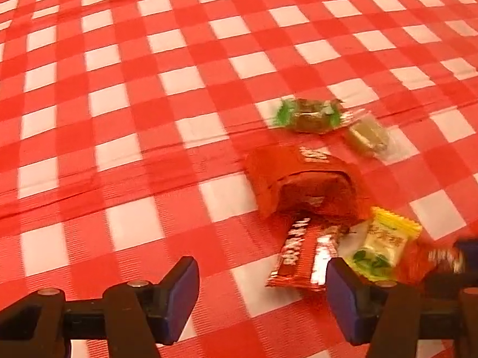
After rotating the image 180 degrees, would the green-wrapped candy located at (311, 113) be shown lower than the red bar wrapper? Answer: Yes
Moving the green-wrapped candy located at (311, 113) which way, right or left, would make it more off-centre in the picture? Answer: Right
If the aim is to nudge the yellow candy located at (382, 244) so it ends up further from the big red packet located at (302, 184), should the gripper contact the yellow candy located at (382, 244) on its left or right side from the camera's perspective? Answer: Left
